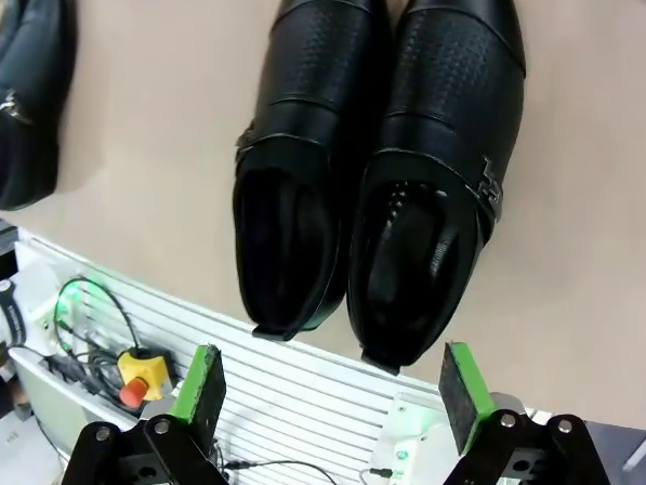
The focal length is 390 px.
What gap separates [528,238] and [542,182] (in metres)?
0.04

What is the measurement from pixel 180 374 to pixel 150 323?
0.333ft

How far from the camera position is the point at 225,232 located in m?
0.33

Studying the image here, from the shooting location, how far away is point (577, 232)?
0.24 meters

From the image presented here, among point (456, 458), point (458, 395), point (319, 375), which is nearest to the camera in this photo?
point (458, 395)

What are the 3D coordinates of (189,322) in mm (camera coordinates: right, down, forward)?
(-204, 121, 569)

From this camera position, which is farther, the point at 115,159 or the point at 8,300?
the point at 8,300

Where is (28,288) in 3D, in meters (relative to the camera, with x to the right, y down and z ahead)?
(-0.551, 0.083, 0.585)

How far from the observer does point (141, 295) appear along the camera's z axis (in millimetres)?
590

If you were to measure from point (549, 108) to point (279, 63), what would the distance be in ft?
0.59

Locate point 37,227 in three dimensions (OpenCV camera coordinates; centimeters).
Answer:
(-38.5, -2.2, 43.1)

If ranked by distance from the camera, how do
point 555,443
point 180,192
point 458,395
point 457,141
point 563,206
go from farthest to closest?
point 180,192 > point 563,206 > point 457,141 > point 458,395 > point 555,443

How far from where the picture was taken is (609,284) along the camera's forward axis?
0.789 feet

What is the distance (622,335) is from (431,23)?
0.894ft

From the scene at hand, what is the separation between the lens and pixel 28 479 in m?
1.70

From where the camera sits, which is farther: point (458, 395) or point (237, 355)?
point (237, 355)

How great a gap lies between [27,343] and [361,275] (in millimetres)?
728

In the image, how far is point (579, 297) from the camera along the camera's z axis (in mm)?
252

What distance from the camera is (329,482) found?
0.59 meters

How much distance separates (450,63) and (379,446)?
515 millimetres

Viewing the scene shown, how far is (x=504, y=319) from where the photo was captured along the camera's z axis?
27.6 centimetres

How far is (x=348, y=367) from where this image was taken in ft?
1.64

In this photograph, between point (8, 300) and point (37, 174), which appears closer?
point (37, 174)
